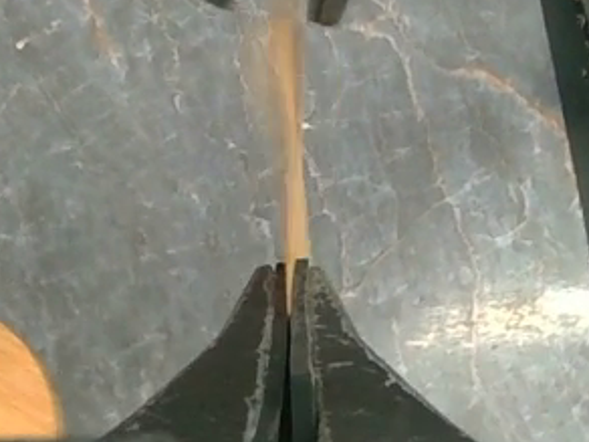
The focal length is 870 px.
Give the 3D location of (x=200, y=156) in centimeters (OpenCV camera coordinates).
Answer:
(-5.5, -3.9, 51.3)

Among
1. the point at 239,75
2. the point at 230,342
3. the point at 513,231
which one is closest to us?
the point at 230,342

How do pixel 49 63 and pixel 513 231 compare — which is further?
pixel 49 63

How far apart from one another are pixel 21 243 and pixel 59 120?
0.078 meters

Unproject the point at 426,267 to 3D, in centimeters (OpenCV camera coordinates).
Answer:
(7.4, 2.5, 48.9)

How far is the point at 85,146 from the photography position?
51.9 centimetres

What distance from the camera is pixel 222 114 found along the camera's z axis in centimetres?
52.1

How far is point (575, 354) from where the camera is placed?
0.471 meters

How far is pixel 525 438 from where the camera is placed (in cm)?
46.0

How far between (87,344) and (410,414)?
0.421 metres

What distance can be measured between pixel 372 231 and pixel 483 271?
0.215 feet

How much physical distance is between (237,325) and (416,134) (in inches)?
16.14

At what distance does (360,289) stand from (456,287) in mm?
53

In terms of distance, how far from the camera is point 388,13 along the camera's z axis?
1.755ft

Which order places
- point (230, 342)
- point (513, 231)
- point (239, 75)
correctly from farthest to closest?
point (239, 75), point (513, 231), point (230, 342)

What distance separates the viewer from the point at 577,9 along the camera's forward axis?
1.739ft

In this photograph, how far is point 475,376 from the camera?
47.0 centimetres

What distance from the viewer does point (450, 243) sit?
19.37 inches

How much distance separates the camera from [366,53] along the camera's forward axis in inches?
20.77

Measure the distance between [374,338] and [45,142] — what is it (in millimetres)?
226

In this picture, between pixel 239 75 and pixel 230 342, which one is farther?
pixel 239 75

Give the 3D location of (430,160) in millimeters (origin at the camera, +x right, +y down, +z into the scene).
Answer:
(79, -36, 506)

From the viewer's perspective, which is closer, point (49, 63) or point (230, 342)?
point (230, 342)
